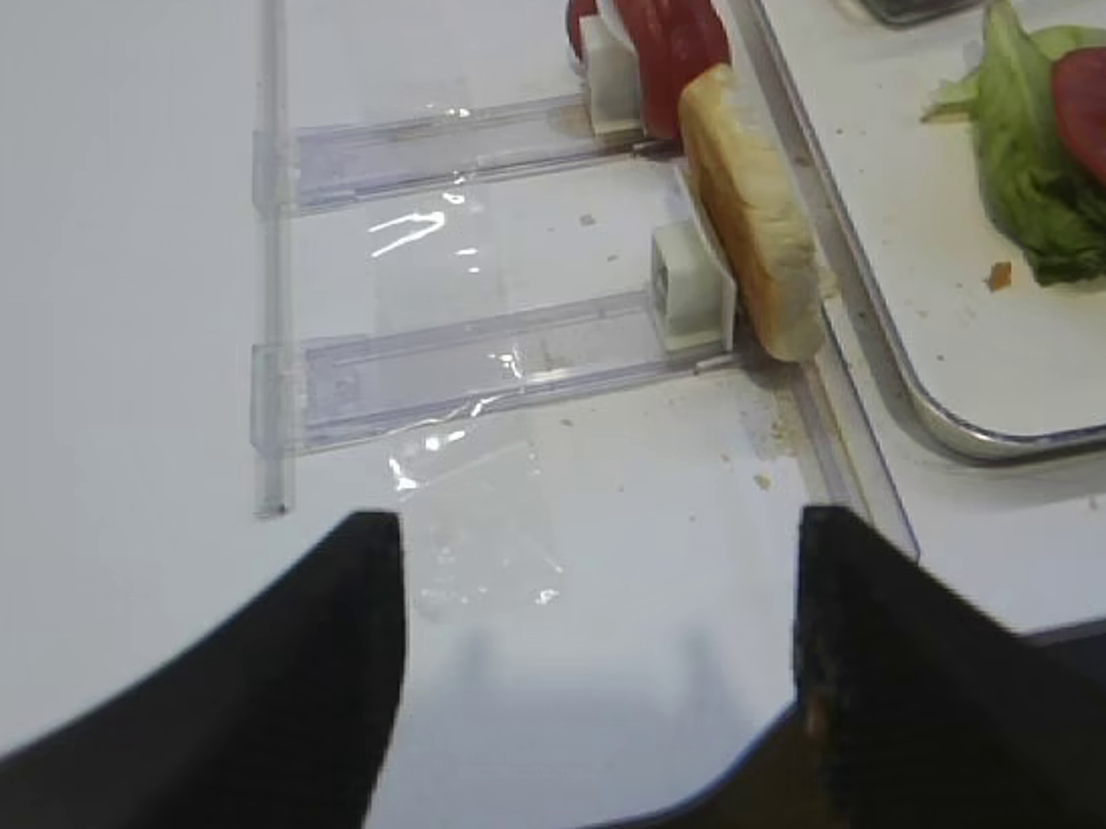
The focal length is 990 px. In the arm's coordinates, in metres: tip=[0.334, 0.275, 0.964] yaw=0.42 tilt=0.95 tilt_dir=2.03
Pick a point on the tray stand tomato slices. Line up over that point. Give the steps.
Tray stand tomato slices: at (652, 3)
Where the gripper would land: (626, 798)
Error right in the image ≈ 0.016 m
Error up in the image ≈ 0.240 m
Image right, in the arm's axes = (cos(yaw), sin(yaw)) = (cos(0.42), sin(0.42)) = (0.913, 0.408)
Image up, in the arm's axes = (-sin(yaw), cos(yaw)) = (-0.408, 0.913)
Move = error right × image right + error up × image up = 0.016 × (0.913, 0.408) + 0.240 × (-0.408, 0.913) = (-0.083, 0.226) m
Target = tip + move = (0.334, 0.275) + (-0.083, 0.226) = (0.251, 0.501) m
Length of the move = √((-0.083)² + 0.226²) = 0.241 m
Already lined up (within 0.02 m)? 0.241 ≥ 0.02, so no
